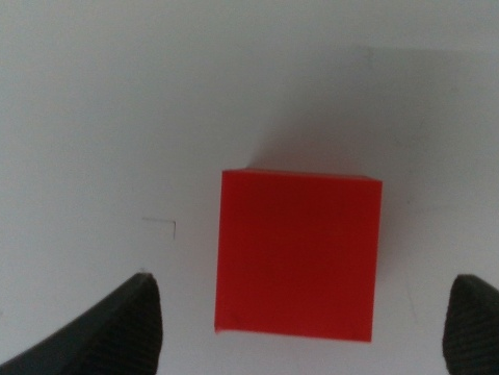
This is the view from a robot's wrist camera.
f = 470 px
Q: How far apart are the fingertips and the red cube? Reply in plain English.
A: The red cube is located 0.033 m from the end effector's fingertips.
